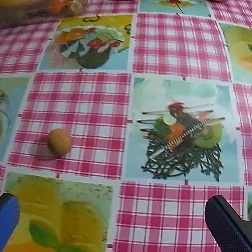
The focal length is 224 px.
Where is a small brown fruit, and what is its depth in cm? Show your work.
Position in the image: (59, 142)
Edge pixels: (59, 128), (59, 157)
Size in pixels = 157 − 128 = 29 px
Real size ≈ 2.8 cm
Depth = focal length × real size / size in pixels = 224 × 2.8 / 29 = 21.6 cm
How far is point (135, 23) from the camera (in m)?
0.29
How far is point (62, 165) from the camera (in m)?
0.22
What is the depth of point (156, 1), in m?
0.32
